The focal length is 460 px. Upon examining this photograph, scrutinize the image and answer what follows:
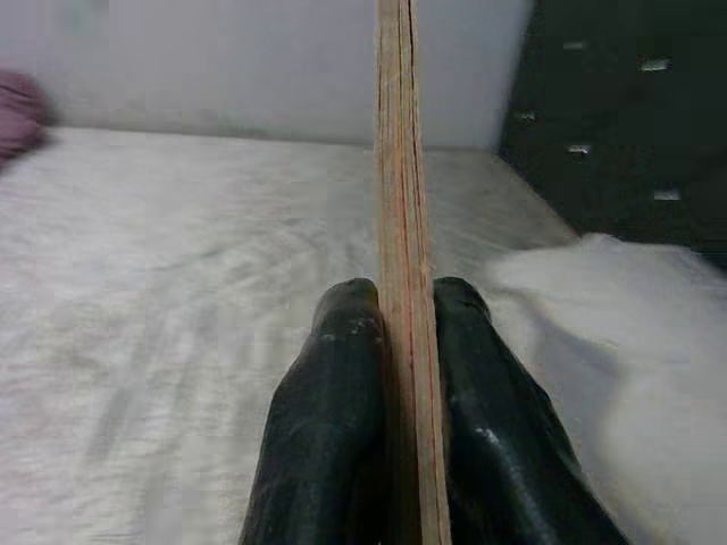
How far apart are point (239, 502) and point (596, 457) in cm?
35.3

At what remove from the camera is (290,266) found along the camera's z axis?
808 millimetres

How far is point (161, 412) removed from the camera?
0.534m

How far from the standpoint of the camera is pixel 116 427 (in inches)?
20.19

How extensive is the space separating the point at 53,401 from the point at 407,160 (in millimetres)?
605

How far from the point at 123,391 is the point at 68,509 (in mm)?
144

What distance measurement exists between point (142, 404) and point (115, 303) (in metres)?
0.212

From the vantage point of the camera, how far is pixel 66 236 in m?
0.826

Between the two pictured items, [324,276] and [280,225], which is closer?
[324,276]

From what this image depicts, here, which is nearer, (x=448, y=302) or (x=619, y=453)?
(x=448, y=302)

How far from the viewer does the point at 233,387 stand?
57.3cm

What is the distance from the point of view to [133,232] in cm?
85.5

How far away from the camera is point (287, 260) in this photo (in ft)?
2.693

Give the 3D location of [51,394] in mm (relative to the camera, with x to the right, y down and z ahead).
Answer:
(-371, 142, 542)

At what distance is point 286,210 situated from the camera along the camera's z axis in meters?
0.972

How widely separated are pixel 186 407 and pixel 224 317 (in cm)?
16.5

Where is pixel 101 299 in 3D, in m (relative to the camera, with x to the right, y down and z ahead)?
(-0.398, 0.039, 0.692)

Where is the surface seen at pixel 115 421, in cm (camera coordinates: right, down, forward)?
(-28.3, 16.7, 51.8)

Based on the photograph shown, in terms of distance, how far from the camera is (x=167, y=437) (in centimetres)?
50.8

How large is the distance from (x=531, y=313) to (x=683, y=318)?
0.162 metres

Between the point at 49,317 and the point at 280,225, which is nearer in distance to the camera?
the point at 49,317

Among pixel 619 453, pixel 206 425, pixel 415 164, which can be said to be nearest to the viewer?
pixel 415 164

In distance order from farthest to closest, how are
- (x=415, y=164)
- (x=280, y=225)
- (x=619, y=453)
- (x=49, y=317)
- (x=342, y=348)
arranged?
(x=280, y=225), (x=49, y=317), (x=619, y=453), (x=415, y=164), (x=342, y=348)
